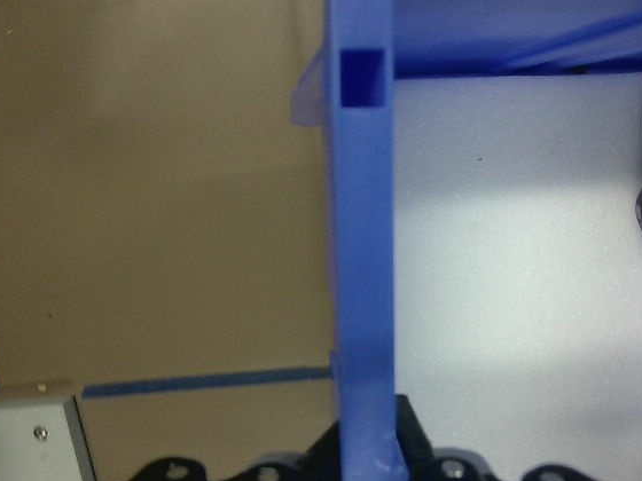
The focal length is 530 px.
- What depth does the camera see the spot at (276, 436) at?
- 357 mm
- How far is it from the spot at (107, 70) over to the spot at (30, 320)?
- 173 mm
- Distance of the spot at (282, 53) from the lens?
- 309 mm
- what's the real distance the spot at (276, 436) to the spot at (25, 323)
- 184 mm
- Based on this photo, what's the distance between the spot at (282, 53) and the spot at (269, 93)?
- 24 mm
